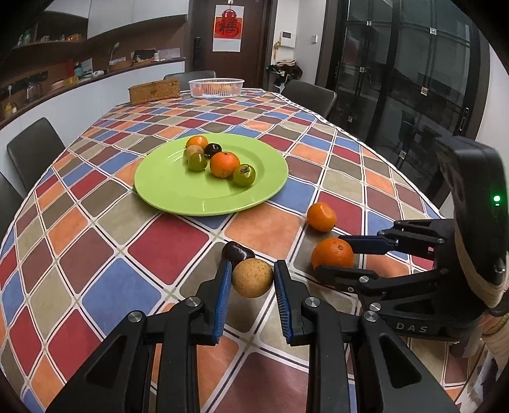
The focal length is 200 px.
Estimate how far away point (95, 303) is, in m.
0.123
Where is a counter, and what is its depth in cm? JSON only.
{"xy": [95, 247], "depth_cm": 16.5}
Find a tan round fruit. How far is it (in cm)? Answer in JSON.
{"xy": [252, 277], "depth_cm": 11.4}
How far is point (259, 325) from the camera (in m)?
0.135
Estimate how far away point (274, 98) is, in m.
0.779
